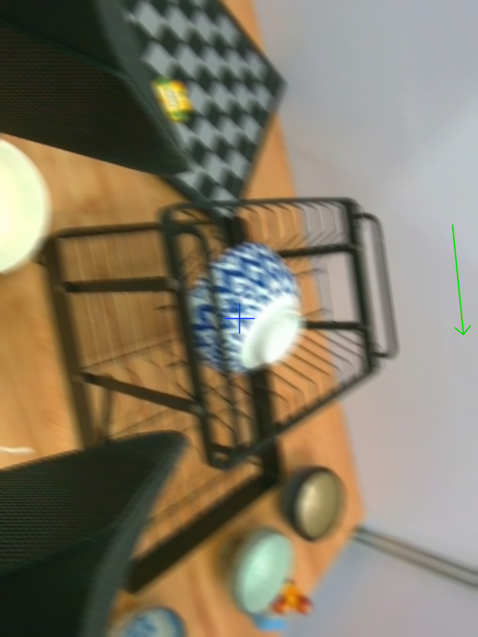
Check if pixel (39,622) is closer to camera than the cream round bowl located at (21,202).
yes

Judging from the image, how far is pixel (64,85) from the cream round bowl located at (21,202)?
Looks like 352 mm.

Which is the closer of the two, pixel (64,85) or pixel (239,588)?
That's pixel (64,85).

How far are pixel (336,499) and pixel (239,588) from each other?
Best guess: 241 mm.

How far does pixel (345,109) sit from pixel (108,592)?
The distance is about 758 mm.

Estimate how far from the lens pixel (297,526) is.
I'd say 703 mm.

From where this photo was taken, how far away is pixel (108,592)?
Pixel (108,592) sits about 80 mm away.

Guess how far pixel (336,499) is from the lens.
The depth is 760 mm.

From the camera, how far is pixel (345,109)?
Approximately 696 mm.

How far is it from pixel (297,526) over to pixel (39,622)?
I get 716 mm.

